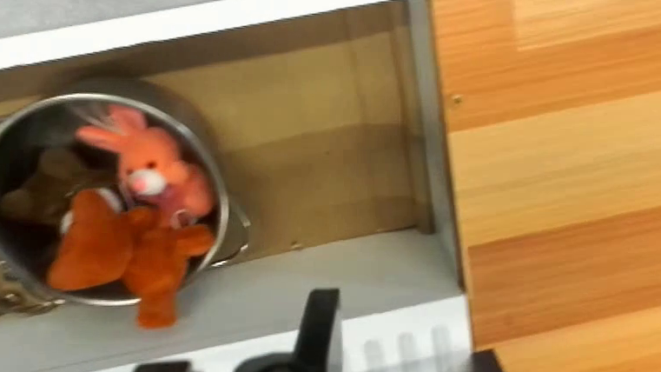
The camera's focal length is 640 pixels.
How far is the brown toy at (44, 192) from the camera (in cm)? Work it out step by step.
Physical size ≈ 4.7 cm
Endpoints: (9, 218), (84, 163)
Size in pixels = √((84 - 9)² + (218 - 163)²) = 93 px
Distance from the camera = focal length · physical size / size in pixels = 640 · 4.7 / 93 = 32.3 cm
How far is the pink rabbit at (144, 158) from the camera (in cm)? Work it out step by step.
Physical size ≈ 6.7 cm
Endpoints: (112, 123), (198, 218)
Size in pixels = √((198 - 112)² + (218 - 123)²) = 128 px
Distance from the camera = focal length · physical size / size in pixels = 640 · 6.7 / 128 = 33.5 cm
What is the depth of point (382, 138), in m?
0.393
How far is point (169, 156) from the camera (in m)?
0.342
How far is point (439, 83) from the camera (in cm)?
29.3
